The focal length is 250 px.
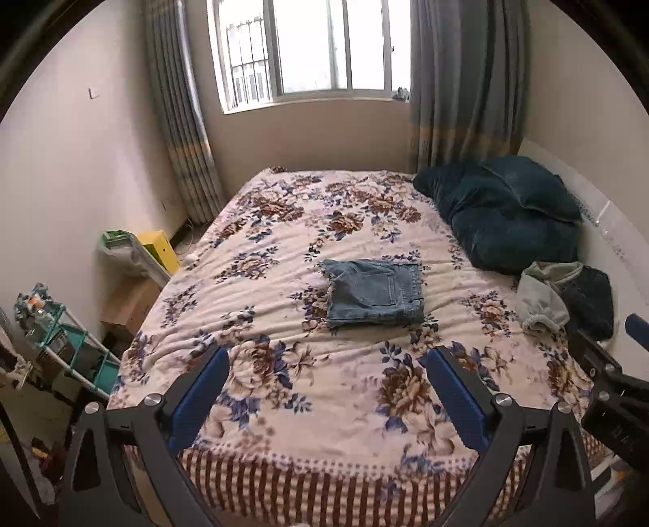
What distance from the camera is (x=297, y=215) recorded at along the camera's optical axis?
1198mm

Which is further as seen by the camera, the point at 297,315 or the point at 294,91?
the point at 294,91

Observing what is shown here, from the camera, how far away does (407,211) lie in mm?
1179

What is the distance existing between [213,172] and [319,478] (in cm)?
215.2

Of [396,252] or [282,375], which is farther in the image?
[396,252]

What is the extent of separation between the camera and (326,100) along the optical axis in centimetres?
142.1

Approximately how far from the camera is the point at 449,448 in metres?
0.45

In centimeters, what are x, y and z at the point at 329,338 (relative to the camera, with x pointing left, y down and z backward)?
(-0.8, 18.7, -71.5)

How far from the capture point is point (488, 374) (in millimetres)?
579

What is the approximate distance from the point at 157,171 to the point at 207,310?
1632mm

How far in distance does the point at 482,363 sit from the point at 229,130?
2172 mm

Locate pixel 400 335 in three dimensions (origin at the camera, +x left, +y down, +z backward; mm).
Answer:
(-221, 181, -711)

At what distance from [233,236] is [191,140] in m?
1.19

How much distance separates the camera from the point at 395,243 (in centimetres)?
101.6

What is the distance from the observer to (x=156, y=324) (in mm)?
806

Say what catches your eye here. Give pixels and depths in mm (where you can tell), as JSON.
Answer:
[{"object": "teal rack", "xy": [69, 349]}, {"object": "floral bedspread", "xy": [284, 385], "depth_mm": 616}, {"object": "yellow box", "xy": [158, 247], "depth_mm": 1458}]

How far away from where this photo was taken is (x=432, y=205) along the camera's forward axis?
121.3 cm

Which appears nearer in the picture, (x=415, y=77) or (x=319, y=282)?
(x=319, y=282)
